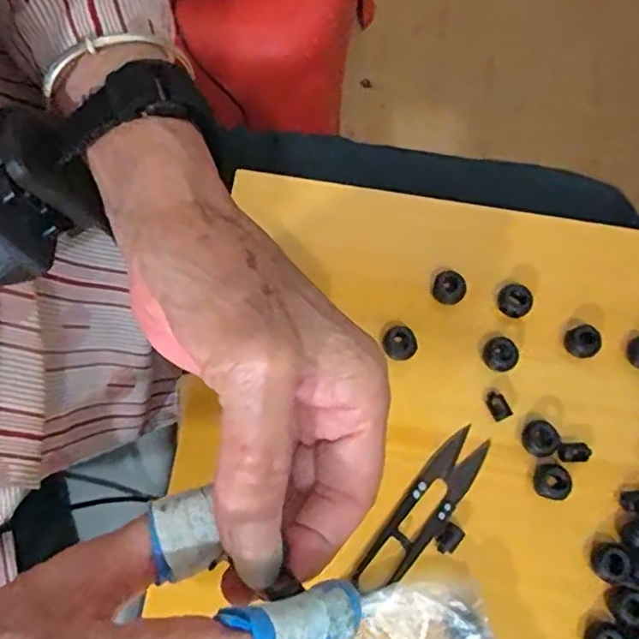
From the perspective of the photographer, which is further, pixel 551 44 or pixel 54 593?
pixel 551 44

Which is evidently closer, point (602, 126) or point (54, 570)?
point (54, 570)

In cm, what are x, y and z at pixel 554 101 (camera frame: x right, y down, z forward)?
(37.0, -34.3, 99.3)

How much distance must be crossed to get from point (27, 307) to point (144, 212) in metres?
0.10

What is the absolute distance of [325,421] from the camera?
19.4 cm

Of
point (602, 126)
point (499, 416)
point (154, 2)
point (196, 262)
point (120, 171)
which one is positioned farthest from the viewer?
point (602, 126)

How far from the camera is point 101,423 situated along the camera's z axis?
0.35 meters

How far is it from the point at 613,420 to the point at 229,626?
0.800 feet

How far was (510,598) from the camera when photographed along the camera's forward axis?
0.30 metres

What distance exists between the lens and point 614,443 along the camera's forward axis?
32.0cm

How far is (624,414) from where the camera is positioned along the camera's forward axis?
1.063 ft

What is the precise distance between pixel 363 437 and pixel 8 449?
0.508 feet

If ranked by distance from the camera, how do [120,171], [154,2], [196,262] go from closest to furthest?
1. [196,262]
2. [120,171]
3. [154,2]

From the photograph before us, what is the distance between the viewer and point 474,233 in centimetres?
34.8

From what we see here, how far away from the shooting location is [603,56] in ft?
3.28

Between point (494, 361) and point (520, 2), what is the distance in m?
0.95

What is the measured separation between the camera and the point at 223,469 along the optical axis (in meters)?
0.17

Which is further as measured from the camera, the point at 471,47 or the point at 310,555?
the point at 471,47

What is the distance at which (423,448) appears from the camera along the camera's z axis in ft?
1.04

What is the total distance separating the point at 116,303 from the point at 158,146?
0.15m

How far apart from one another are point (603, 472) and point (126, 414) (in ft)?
0.85

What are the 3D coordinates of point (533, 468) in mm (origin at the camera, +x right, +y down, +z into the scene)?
(107, 74, 315)

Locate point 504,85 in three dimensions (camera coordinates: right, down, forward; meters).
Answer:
(0.295, -0.373, 1.004)
